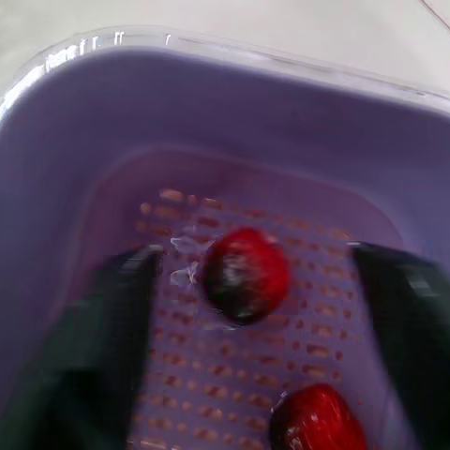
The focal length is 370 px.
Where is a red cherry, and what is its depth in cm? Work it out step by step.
Location: (313, 419)
Edges: (272, 416), (353, 416)
Size in pixels = 353 − 272 = 81 px
Physical size ≈ 2.9 cm
Depth = focal length × physical size ÷ size in pixels = 370 × 2.9 ÷ 81 = 13.2 cm
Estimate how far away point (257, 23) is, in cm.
17.7
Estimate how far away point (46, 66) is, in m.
0.09
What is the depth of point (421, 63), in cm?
17.3
